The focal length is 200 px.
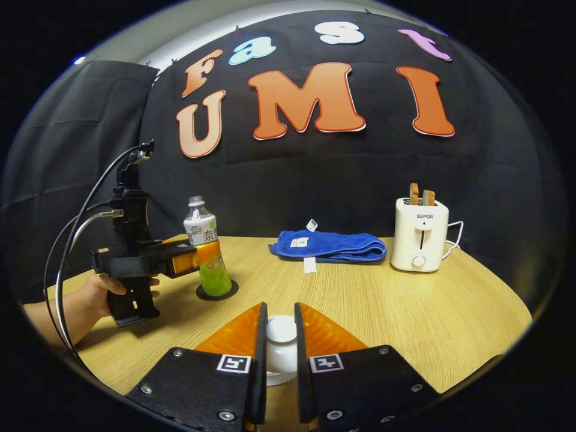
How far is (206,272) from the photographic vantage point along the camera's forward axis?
31.5cm

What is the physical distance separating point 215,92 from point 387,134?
2.235 feet

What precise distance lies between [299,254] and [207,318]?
0.30m

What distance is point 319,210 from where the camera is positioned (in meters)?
0.61

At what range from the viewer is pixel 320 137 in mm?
537

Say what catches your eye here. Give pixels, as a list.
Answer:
- teacup lid (281, 329)

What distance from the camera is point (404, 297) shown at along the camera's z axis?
26.7 cm

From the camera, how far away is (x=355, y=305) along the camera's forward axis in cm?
27.6

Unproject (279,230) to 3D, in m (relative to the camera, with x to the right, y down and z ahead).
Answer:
(-0.029, 0.060, 0.684)

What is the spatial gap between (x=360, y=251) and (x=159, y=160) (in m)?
0.98

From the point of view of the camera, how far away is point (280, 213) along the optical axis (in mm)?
663

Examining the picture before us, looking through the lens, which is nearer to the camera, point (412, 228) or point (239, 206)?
point (412, 228)

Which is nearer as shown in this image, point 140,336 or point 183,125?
point 140,336

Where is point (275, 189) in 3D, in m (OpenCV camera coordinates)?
(-0.041, -0.102, 0.640)

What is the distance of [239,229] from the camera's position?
734 mm

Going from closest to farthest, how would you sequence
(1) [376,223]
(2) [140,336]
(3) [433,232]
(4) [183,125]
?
(2) [140,336] → (3) [433,232] → (1) [376,223] → (4) [183,125]

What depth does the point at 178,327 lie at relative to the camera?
0.718 ft

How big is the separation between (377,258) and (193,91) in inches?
41.06
